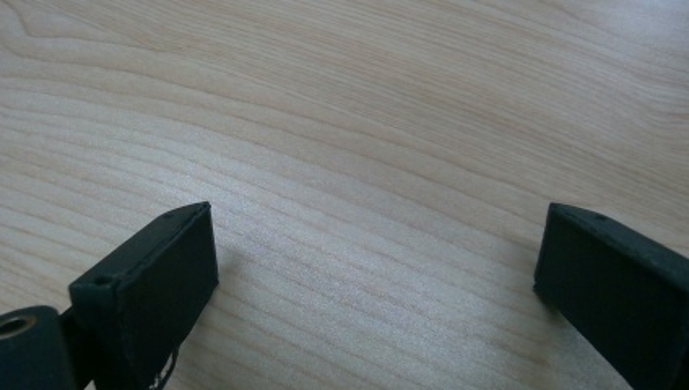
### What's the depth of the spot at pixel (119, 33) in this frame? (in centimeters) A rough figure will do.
approx. 15 cm

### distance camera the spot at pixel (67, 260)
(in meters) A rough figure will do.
approx. 0.10 m

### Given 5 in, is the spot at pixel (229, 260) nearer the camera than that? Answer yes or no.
yes

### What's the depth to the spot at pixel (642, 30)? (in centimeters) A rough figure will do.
approx. 14 cm

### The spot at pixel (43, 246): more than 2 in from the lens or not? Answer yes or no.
yes

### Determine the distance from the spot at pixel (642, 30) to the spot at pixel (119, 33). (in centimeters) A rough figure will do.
approx. 22 cm

